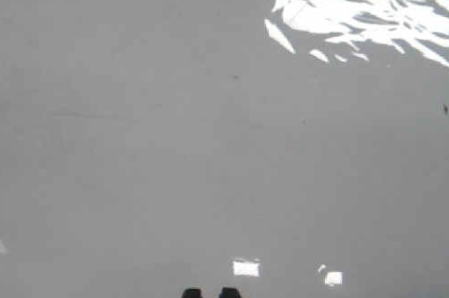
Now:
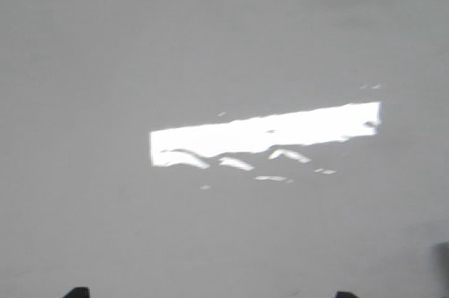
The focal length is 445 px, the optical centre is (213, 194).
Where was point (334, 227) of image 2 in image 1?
out of view
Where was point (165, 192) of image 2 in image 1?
out of view
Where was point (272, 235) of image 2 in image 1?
out of view
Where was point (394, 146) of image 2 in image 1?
out of view
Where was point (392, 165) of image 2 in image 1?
out of view
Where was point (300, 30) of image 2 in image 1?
out of view
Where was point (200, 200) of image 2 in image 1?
out of view
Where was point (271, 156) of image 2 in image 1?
out of view
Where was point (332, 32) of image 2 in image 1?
out of view
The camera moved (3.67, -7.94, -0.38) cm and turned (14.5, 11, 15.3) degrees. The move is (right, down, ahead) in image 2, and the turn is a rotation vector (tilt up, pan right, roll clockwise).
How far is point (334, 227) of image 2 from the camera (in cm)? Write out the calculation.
In image 1: out of view, so can't triangulate
Depth ≈ 20.0 cm
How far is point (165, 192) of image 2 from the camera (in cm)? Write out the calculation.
In image 1: out of view, so can't triangulate
Depth ≈ 19.6 cm
